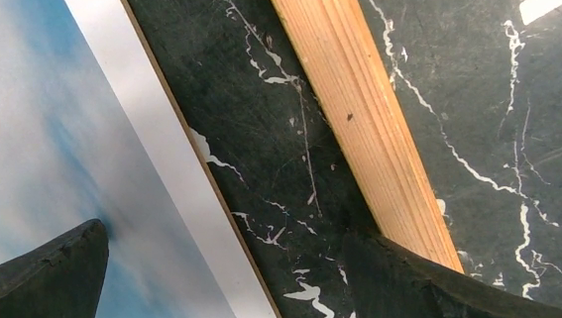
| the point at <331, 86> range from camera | 12.6 centimeters |
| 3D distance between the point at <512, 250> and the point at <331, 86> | 9.3 centimeters |
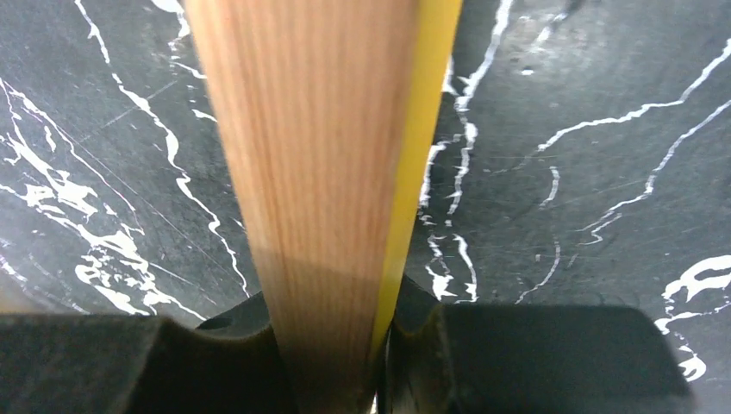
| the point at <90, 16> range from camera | 10.0 centimeters |
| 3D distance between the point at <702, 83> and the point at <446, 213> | 7.3 centimeters |
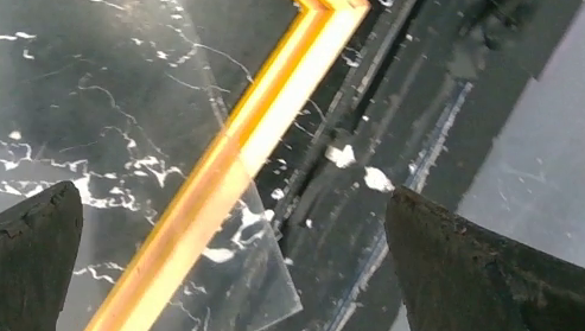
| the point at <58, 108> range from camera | 21.5 centimeters |
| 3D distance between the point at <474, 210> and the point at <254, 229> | 18.5 centimeters |
